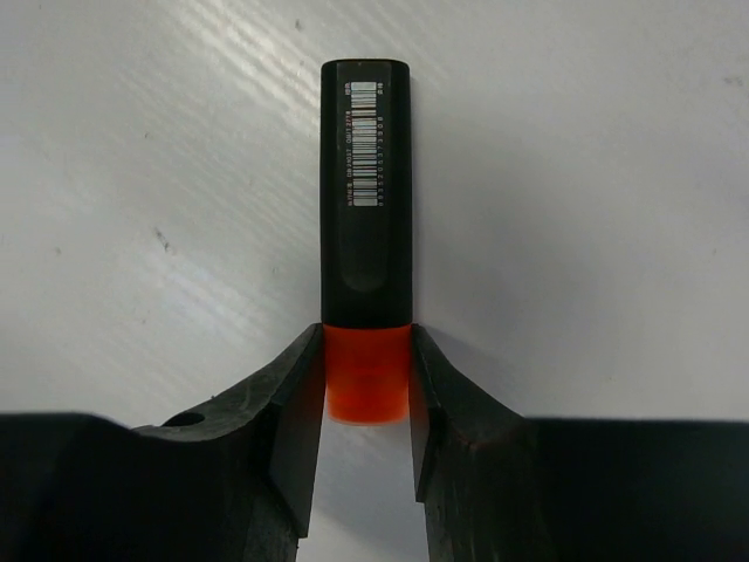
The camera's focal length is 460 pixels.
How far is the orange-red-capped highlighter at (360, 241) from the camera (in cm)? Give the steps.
Actual size ≈ 2.5 cm
Edge pixels: (321, 241), (411, 241)
Apparent size = 411 - 321 = 90 px
Depth = focal length * actual size / apparent size = 460 * 2.5 / 90 = 12.8 cm
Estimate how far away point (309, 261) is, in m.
0.14
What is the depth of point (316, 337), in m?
0.12
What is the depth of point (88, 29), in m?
0.13
